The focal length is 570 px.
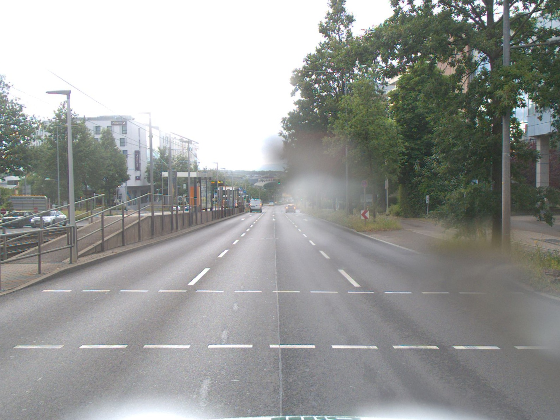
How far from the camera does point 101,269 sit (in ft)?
45.0

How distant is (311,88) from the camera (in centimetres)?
4329

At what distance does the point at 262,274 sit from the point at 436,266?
4980 millimetres

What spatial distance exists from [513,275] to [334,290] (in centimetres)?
413

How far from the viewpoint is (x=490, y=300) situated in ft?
31.7

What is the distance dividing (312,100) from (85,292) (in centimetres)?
3486

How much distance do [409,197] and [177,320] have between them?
4473 centimetres

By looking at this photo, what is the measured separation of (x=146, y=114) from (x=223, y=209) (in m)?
34.2

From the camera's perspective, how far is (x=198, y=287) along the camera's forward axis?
1082 cm

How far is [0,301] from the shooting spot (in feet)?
30.3

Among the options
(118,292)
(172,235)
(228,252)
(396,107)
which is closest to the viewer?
(118,292)

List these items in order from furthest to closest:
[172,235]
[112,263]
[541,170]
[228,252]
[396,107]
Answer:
[396,107], [541,170], [172,235], [228,252], [112,263]

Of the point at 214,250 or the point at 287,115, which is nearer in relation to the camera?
the point at 214,250

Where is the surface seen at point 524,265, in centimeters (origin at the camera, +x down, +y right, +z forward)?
(118, 540, 1246)

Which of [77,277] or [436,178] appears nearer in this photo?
[77,277]

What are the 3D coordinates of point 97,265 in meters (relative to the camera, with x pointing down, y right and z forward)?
(1.37, -4.71, 14.64)

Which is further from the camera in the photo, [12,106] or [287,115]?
[12,106]

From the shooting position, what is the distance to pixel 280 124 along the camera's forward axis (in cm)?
4695

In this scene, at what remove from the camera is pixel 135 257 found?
666 inches

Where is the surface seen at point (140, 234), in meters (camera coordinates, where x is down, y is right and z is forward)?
(0.91, -5.43, 22.11)

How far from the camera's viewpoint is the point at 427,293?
1018 cm

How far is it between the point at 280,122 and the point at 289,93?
2.42m

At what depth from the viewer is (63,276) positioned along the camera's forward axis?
12.3m
